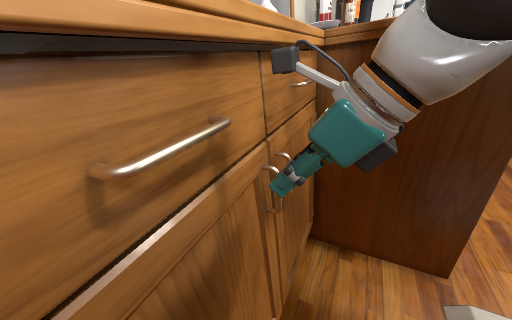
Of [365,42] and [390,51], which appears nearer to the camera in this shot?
[390,51]

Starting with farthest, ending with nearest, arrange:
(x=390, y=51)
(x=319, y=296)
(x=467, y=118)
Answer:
1. (x=319, y=296)
2. (x=467, y=118)
3. (x=390, y=51)

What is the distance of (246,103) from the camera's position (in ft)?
0.97

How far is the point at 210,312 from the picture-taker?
287mm

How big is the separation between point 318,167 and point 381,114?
0.257 feet

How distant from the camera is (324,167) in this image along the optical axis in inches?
31.53

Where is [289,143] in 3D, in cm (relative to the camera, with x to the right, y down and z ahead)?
(8.9, -4.4, 51.4)

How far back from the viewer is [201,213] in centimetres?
23.5

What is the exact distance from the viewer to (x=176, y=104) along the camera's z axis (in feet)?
0.61

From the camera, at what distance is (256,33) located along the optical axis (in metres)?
0.26

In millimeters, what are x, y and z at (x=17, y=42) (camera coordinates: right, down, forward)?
(-140, -69, 114)

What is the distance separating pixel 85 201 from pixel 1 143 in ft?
0.17

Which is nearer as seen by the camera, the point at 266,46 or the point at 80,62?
the point at 80,62

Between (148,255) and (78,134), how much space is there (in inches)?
4.66

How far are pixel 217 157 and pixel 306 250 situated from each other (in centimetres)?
88.4

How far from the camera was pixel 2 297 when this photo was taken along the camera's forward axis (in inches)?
4.11

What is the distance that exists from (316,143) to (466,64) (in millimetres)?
108

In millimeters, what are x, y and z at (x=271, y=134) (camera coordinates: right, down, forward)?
(32, -53, 405)

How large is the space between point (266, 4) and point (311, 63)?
8.86 inches

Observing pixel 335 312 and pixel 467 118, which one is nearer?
pixel 467 118

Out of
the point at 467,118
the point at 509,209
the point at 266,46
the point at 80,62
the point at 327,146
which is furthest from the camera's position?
the point at 509,209

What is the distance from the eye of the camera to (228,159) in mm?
271

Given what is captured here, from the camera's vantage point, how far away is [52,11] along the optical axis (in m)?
0.09
